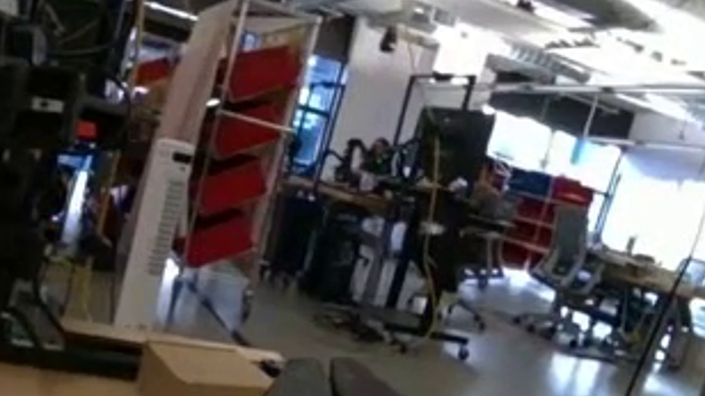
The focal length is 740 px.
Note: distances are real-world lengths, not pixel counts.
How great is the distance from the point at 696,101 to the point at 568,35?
1148 millimetres

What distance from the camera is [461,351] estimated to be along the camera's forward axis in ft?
16.93

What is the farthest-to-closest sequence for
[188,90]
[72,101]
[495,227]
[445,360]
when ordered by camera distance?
[495,227], [445,360], [188,90], [72,101]

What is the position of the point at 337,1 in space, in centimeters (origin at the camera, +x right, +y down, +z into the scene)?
(-14.3, -154.3, 606.0)

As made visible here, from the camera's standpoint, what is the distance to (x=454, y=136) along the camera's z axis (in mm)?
4955

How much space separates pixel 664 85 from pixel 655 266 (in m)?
1.41

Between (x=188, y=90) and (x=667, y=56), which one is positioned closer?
(x=188, y=90)

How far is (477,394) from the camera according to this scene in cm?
415.8

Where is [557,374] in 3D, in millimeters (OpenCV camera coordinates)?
(1391, 1223, 5273)

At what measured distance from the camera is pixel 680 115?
6459 millimetres

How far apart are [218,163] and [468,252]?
1.87 meters

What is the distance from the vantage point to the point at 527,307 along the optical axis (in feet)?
20.77

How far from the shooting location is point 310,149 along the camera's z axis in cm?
594.3

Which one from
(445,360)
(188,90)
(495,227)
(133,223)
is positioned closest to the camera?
(133,223)

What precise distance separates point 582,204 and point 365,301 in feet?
6.58

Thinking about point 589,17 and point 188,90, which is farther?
point 589,17

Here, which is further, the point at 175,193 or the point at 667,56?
the point at 667,56

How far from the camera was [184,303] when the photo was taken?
4366mm

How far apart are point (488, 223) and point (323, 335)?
156.2 cm

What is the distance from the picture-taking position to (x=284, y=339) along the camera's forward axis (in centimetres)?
410.9

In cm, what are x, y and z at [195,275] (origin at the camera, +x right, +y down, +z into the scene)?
(-110.2, 54.4, 509.3)

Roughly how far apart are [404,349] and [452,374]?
418 millimetres

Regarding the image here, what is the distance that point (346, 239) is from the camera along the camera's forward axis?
17.976ft
